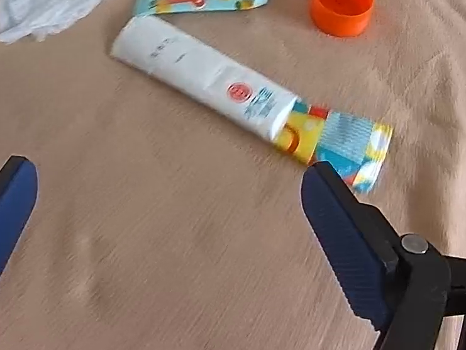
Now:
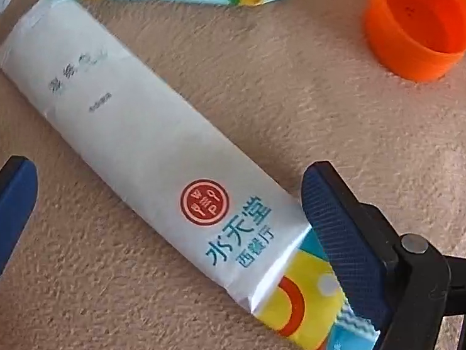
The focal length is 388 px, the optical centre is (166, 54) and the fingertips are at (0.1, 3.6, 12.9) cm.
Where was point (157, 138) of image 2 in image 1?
[212, 69]
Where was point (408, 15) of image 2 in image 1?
[336, 3]
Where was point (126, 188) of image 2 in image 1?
[199, 93]
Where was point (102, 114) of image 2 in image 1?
[182, 63]
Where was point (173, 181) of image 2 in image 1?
[223, 86]
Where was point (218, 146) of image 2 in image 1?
[242, 70]
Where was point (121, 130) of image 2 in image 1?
[193, 68]
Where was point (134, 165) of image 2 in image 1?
[202, 82]
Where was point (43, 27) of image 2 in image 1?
[139, 30]
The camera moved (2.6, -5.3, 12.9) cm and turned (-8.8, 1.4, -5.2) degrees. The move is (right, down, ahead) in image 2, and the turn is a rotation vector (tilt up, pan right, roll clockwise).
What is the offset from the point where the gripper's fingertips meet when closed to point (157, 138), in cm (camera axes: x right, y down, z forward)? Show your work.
Same point in image 1: (212, 69)
Lens distortion: small
Corrected for the turn = (212, 69) rotated by (8.8, -1.4, 5.2) degrees = (204, 13)
Shift in y = 13 - 138 = -125 px
Pixels from centre = 13 - 54 = -41 px
Depth = (focal length * move down - pixels from centre * move ahead) / shift = (388 * (-5.3) - (-41) * 12.9) / (-125) = (-2056.4 - (-528.9)) / (-125) = -1527.5 / (-125) = 12.2 cm
Right of the camera = (x - centre x) * depth / focal length = (157 - 166) * 12.2 / 388 = -0.3 cm
Down from the camera = (y - centre y) * depth / focal length = (138 - 54) * 12.2 / 388 = 2.6 cm
From the fingertips = (right, down, depth) - fingertips = (-0.3, 2.6, 12.2) - (0.1, 3.6, 12.9) = (-0.4, -1.0, -0.7) cm
Is that point where the fingertips would close? maybe
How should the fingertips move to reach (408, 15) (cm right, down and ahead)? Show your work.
Same point in image 1: (336, 3)
Lens distortion: too large to triangulate
Depth ~ 14.3 cm
Right of the camera ~ 10.4 cm
Down from the camera ~ -1.7 cm
From the fingertips = (right, down, depth) - fingertips = (10.4, -1.7, 14.3) - (0.1, 3.6, 12.9) = (10.3, -5.3, 1.4) cm
Is that point where the fingertips would close? no
